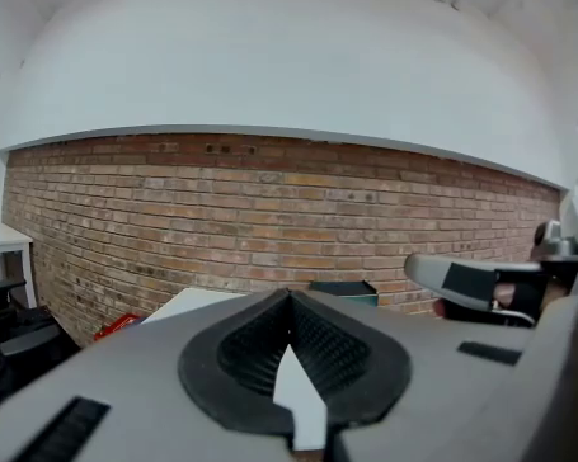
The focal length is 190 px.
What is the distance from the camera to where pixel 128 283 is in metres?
0.81

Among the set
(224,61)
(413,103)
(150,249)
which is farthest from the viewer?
(150,249)

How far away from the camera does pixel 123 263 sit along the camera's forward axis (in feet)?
2.61

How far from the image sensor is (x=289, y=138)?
2.566ft

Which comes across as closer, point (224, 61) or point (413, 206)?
point (224, 61)

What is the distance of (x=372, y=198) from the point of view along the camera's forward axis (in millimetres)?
825

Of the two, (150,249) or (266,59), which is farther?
(150,249)

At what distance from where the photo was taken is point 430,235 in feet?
2.81

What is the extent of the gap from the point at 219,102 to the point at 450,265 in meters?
0.82

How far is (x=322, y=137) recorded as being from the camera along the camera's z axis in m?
0.71

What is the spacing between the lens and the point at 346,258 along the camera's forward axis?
841mm

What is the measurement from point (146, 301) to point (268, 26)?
4.790ft

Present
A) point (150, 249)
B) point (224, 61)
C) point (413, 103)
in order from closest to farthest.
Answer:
1. point (224, 61)
2. point (413, 103)
3. point (150, 249)

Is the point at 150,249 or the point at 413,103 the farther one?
the point at 150,249

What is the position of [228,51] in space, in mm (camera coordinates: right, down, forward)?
(-273, -770, 590)

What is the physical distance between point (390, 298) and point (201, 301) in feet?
2.77

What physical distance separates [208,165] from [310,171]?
454 millimetres

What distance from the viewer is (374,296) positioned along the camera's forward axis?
0.71 m

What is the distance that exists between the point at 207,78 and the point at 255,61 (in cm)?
21.8

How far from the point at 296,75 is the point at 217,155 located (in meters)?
0.48

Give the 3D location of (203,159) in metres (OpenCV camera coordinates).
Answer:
(-0.384, -0.312, 0.773)

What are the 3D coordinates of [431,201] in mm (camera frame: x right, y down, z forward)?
(729, -128, 844)

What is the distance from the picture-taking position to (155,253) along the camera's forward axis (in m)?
0.80
